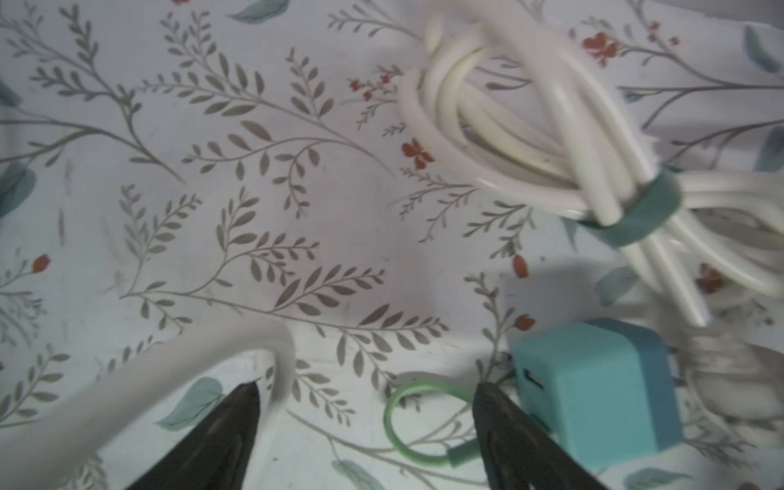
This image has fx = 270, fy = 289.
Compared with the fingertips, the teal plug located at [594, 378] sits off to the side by 3.0 inches right.
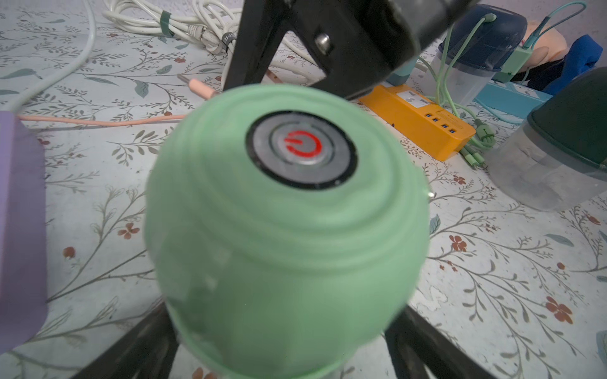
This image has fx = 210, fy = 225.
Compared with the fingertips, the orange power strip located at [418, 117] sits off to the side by 6.1 inches right.
